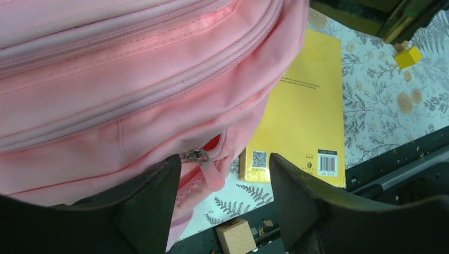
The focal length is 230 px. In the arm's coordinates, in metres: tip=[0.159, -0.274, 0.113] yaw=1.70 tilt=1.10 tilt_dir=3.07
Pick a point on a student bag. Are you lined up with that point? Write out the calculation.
Student bag: at (132, 79)
Spot straight below the gripper: (219, 158)
Error right in the image ≈ -0.058 m
Error up in the image ≈ 0.035 m
Image right, in the arm's axes = (cos(yaw), sin(yaw)) = (cos(1.70), sin(1.70)) = (-0.129, 0.992)
Image up, in the arm's axes = (-sin(yaw), cos(yaw)) = (-0.992, -0.129)
Move = error right * image right + error up * image up = -0.058 * (-0.129, 0.992) + 0.035 * (-0.992, -0.129) = (-0.027, -0.062) m
Target = tip + move = (0.159, -0.274) + (-0.027, -0.062) = (0.132, -0.336) m
Length of the move = sqrt((-0.027)^2 + (-0.062)^2) = 0.068 m
Lined up (within 0.02 m)? 0.068 >= 0.02, so no
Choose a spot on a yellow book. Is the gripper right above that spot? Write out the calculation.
Yellow book: at (304, 106)
Spot straight below the gripper: (219, 158)
Error right in the image ≈ 0.145 m
Error up in the image ≈ 0.076 m
Image right, in the arm's axes = (cos(yaw), sin(yaw)) = (cos(1.70), sin(1.70)) = (-0.129, 0.992)
Image up, in the arm's axes = (-sin(yaw), cos(yaw)) = (-0.992, -0.129)
Move = error right * image right + error up * image up = 0.145 * (-0.129, 0.992) + 0.076 * (-0.992, -0.129) = (-0.094, 0.134) m
Target = tip + move = (0.159, -0.274) + (-0.094, 0.134) = (0.065, -0.140) m
Length of the move = sqrt((-0.094)^2 + 0.134^2) = 0.164 m
Lined up (within 0.02 m)? 0.164 >= 0.02, so no
